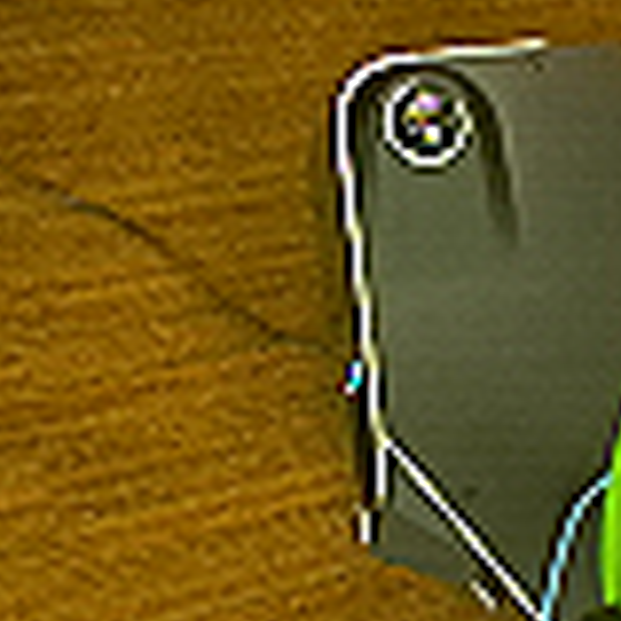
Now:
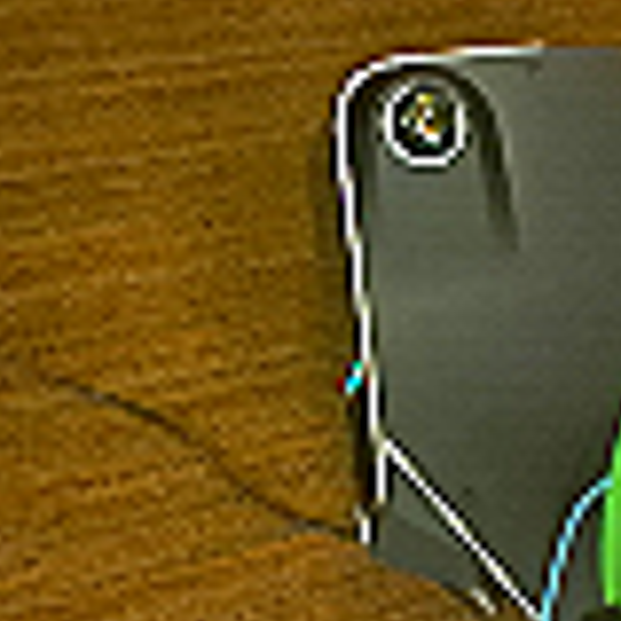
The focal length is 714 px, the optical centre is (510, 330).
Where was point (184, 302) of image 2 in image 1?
[166, 118]
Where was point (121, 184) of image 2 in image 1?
[104, 3]
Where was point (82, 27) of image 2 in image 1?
out of view
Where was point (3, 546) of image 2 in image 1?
out of view
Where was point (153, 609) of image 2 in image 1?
[133, 412]
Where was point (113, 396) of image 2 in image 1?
[95, 206]
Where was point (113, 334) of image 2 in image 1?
[96, 145]
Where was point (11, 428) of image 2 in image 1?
out of view
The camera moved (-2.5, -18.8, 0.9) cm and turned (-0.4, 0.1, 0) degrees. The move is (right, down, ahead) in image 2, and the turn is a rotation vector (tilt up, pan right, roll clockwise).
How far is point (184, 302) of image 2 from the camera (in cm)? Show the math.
Same point in image 1: (166, 118)
Lens distortion: small
Without the rotation = (166, 118) rotated by (0.4, -0.1, 0) degrees = (164, 112)
Shift in y = 112 - 302 = -190 px
Pixels from centre = 112 - 330 = -218 px
Depth = (focal length * move down - pixels from centre * move ahead) / shift = (714 * (-18.8) - (-218) * 0.9) / (-190) = (-13423.2 - (-196.2)) / (-190) = -13227 / (-190) = 69.6 cm
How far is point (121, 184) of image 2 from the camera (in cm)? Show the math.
Same point in image 1: (104, 3)
Lens distortion: small
Without the rotation = (104, 3) rotated by (0.4, -0.1, 0) degrees = (101, -3)
Shift in y = -3 - 184 = -187 px
Pixels from centre = -3 - 330 = -333 px
Depth = (focal length * move down - pixels from centre * move ahead) / shift = (714 * (-18.8) - (-333) * 0.9) / (-187) = (-13423.2 - (-299.7)) / (-187) = -13123.5 / (-187) = 70.2 cm
